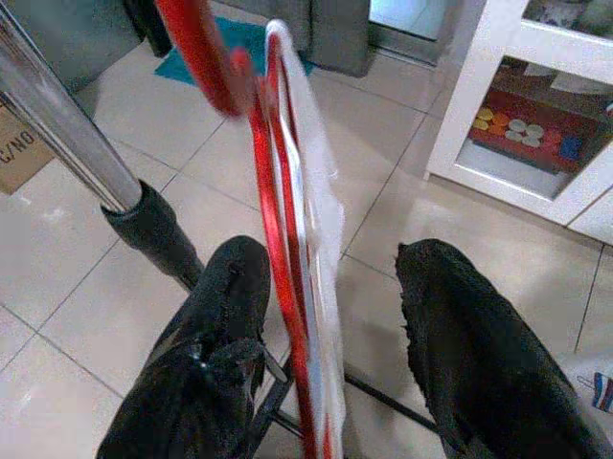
lens-to-point at (284, 423) distance	801 mm
nearer the camera, the point at (572, 111) or the point at (83, 176)	the point at (83, 176)
distance between the point at (83, 176) and the point at (444, 171)	964 mm
